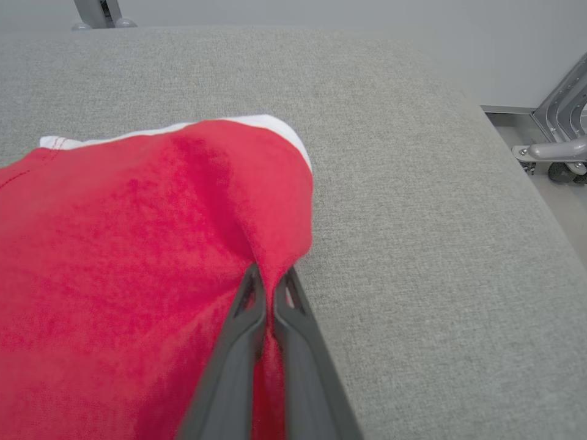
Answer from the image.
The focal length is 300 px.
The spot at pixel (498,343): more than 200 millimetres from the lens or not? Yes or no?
no
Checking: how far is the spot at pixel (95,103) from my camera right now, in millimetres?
~194 millimetres
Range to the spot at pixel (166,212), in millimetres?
~121 millimetres
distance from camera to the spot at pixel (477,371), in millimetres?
~143 millimetres
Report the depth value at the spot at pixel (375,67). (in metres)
~0.266 metres
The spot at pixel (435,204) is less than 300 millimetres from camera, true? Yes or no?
yes
